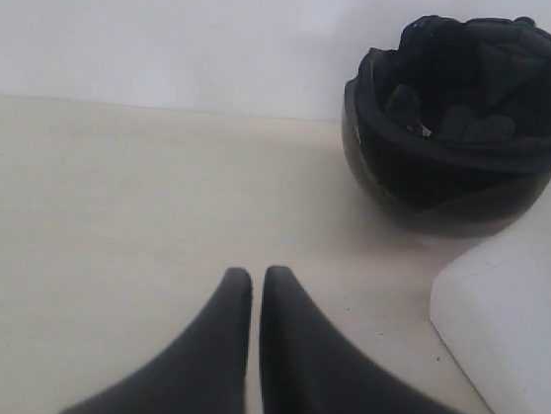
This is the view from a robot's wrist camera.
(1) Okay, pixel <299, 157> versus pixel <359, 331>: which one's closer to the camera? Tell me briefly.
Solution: Closer: pixel <359, 331>
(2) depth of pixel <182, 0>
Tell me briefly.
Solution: Estimated at 55.0 centimetres.
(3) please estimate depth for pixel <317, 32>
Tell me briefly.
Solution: Estimated at 58.5 centimetres.
